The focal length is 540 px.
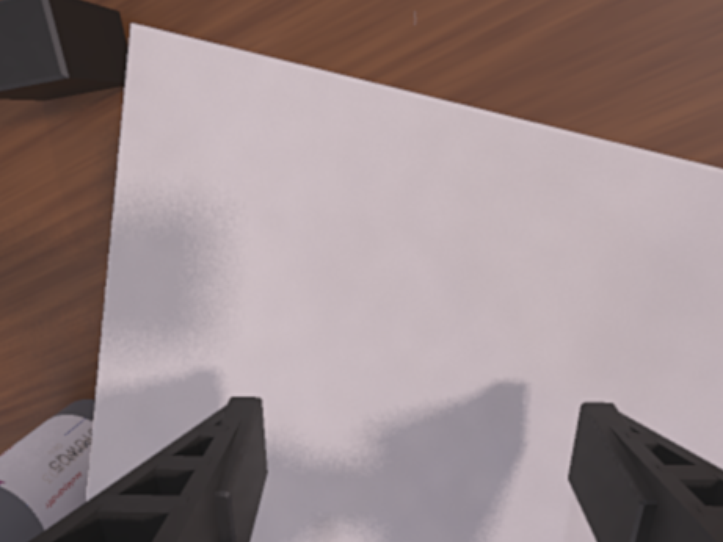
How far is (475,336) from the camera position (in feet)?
0.416

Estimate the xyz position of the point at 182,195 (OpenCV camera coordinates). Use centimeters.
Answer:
(-4.3, -1.9, 13.0)

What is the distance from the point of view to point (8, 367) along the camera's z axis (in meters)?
0.277

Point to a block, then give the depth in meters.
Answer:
(35, 47), 0.181 meters

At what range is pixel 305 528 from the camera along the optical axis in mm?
152

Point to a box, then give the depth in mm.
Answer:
[443,325], 128 mm

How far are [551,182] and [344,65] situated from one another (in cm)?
12.0

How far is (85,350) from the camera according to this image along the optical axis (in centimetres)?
26.5

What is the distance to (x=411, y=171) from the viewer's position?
119 millimetres

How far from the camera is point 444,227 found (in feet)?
0.397

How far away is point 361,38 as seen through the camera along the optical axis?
202mm

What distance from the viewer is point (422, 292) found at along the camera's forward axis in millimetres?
126

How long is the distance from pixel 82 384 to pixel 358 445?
0.192m

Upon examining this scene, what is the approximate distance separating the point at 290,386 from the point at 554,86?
14.3cm

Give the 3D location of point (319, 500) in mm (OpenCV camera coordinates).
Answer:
(-12, 63, 148)
